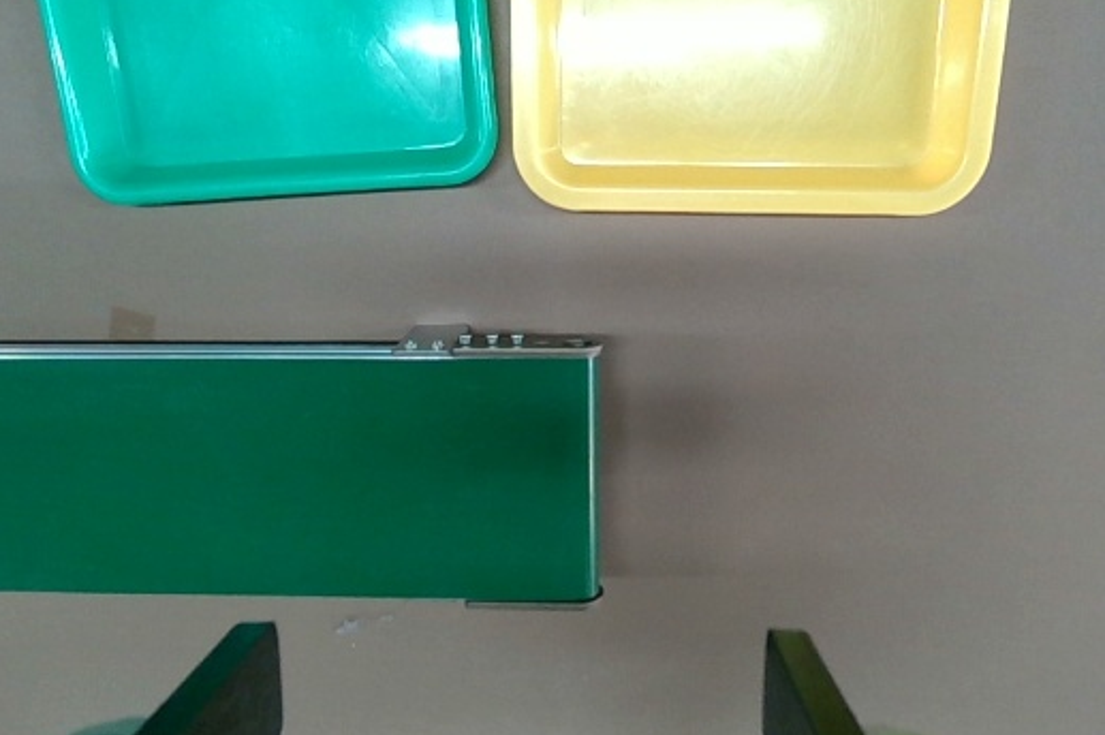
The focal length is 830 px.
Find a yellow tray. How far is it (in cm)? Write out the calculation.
Pixel: (761, 16)
Edge pixels: (514, 23), (1005, 23)
Span in the image = 1005 - 514 = 491 px
Physical span ≈ 26.4 cm
Distance = focal length · physical span / span in the image = 830 · 26.4 / 491 = 44.6 cm
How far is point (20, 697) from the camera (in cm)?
61.1
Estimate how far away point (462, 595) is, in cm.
49.3
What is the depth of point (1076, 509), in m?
0.533
